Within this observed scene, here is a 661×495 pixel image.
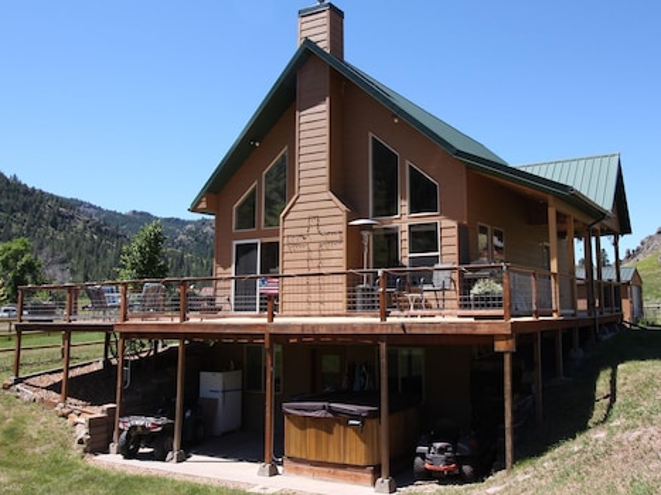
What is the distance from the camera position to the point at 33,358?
67.0ft

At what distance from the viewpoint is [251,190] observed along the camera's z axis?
681 inches

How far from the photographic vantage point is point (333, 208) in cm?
1495

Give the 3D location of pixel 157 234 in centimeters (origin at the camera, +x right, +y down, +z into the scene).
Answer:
(-1000, -81, 3696)

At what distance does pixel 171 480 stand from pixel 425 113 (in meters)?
11.5

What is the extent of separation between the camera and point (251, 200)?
17346 mm

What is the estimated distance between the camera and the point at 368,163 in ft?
50.1

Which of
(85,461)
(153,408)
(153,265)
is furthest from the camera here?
(153,265)

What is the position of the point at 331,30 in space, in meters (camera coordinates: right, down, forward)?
(0.04, -5.58, 15.81)

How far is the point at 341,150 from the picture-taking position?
15.6 meters

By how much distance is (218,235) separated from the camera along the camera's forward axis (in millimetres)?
17838

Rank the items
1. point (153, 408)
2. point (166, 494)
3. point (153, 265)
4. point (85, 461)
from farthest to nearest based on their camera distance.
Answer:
point (153, 265) > point (153, 408) > point (85, 461) > point (166, 494)

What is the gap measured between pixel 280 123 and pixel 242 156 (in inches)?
55.3

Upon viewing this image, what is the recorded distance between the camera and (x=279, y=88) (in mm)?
16122

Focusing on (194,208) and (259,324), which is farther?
(194,208)

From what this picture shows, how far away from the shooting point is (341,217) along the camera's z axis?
14.8m

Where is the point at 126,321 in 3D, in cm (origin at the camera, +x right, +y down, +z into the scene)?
(-479, 174, 1511)

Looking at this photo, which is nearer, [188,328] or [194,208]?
[188,328]

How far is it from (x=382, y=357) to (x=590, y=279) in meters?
8.11

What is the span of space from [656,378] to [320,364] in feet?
25.7

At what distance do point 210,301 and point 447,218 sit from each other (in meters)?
6.56

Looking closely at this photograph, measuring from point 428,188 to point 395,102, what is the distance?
217 centimetres

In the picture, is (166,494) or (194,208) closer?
(166,494)
